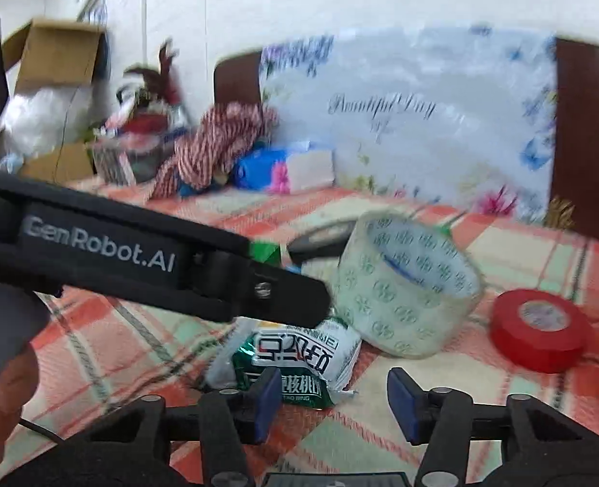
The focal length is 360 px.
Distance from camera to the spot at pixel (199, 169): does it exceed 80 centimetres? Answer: no
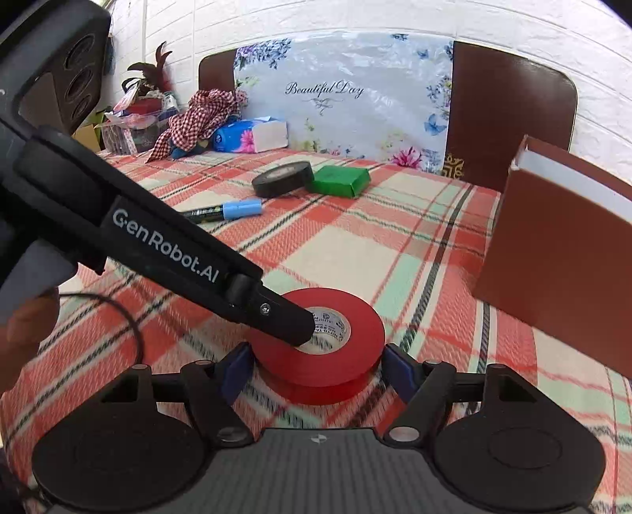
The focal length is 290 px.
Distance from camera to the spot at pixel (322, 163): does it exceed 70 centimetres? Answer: no
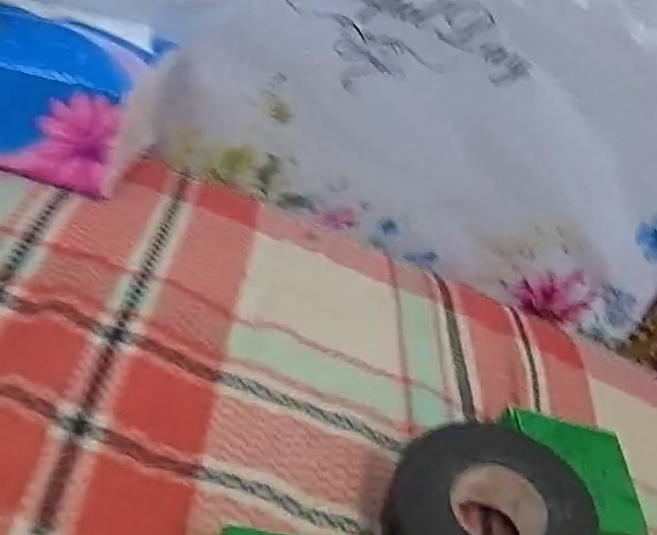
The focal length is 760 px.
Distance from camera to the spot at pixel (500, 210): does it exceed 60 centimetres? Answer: no
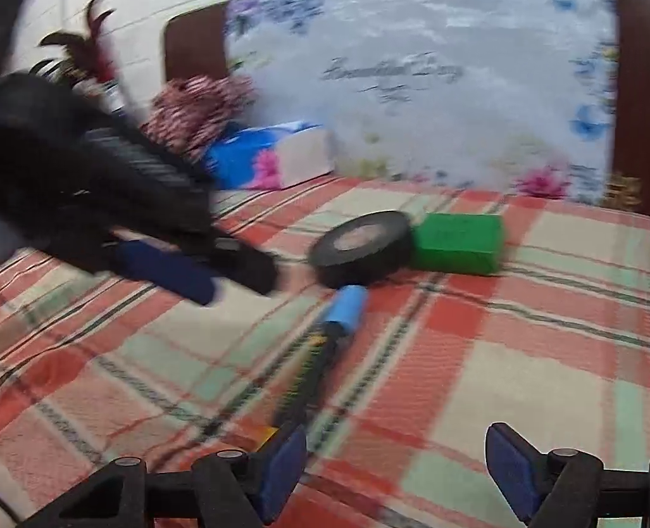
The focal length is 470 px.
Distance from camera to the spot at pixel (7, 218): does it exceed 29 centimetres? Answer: no
